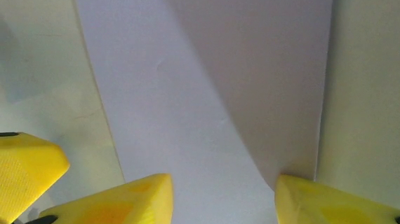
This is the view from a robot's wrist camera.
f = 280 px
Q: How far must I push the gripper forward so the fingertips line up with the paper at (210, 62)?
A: 13 mm
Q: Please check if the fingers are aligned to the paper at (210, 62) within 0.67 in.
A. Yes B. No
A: B.
